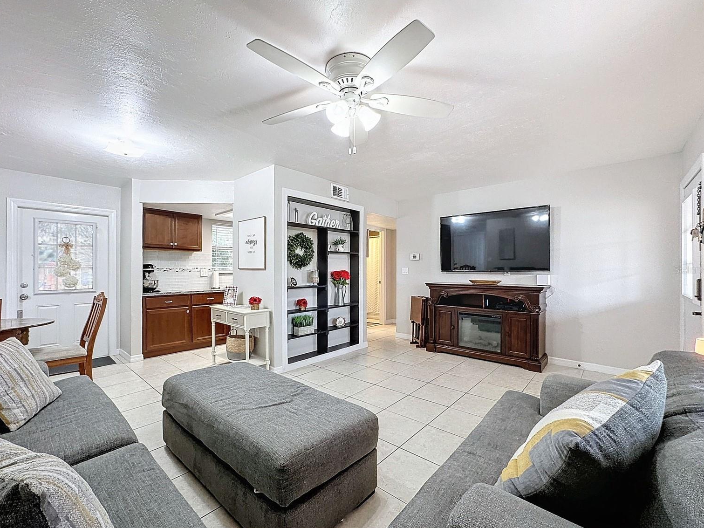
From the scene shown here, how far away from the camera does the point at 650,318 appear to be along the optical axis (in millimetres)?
3736

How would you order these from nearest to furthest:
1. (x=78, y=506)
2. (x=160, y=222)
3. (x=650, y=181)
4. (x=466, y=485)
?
(x=78, y=506), (x=466, y=485), (x=650, y=181), (x=160, y=222)

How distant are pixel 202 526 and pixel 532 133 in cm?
352

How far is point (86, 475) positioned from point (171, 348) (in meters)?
3.88

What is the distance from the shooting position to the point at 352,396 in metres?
3.13

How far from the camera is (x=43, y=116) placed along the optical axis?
253cm

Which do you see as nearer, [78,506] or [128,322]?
[78,506]

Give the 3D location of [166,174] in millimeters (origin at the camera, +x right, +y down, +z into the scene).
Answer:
(-2368, -1132, 4176)

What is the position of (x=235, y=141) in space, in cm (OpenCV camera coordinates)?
(-110, -115, 310)

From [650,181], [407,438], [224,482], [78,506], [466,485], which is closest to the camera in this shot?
[78,506]

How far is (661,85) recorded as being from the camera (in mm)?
2234

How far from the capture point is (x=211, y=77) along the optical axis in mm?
2054

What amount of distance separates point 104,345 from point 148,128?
134 inches

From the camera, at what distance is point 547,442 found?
0.90 m

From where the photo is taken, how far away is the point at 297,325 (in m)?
4.25

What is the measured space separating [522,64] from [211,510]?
9.79 feet

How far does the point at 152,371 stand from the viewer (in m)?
3.88

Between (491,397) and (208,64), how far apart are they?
11.4 feet

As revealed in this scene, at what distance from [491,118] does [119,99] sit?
2771 millimetres

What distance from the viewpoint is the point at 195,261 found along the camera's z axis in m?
5.54

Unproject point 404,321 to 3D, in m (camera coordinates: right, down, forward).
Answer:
(0.92, 1.02, 5.86)

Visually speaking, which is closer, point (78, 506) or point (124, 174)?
point (78, 506)
